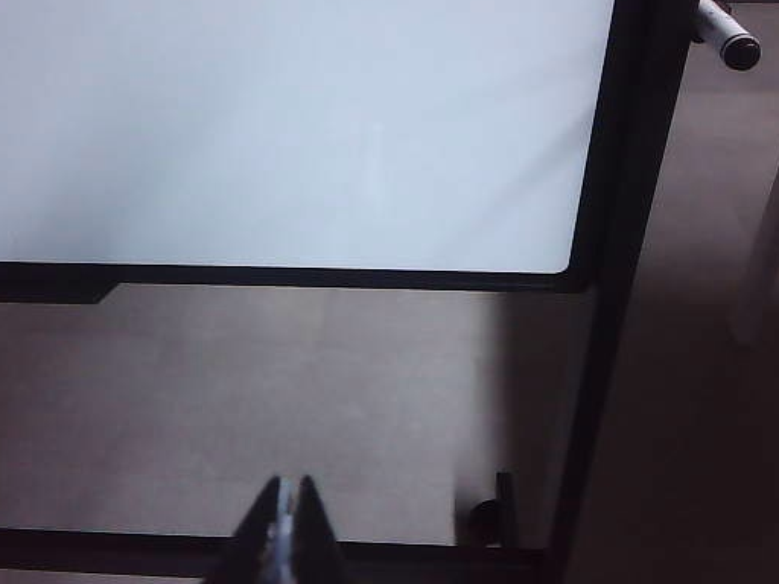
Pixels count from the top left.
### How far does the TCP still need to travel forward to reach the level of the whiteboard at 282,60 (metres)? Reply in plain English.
Depth-wise, along the approach, the whiteboard at 282,60 lies in front of the fingers by 0.314 metres.

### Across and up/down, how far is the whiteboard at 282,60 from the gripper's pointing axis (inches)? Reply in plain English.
To center the whiteboard at 282,60 on the tool axis, the gripper moves 1.6 inches left and 1.8 inches down.

